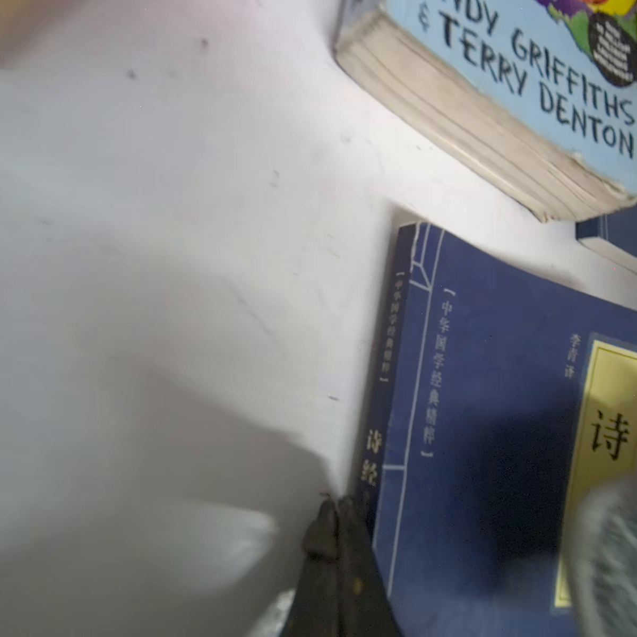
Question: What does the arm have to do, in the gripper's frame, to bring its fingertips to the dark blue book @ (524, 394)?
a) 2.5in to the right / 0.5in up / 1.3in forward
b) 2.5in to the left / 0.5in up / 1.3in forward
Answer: a

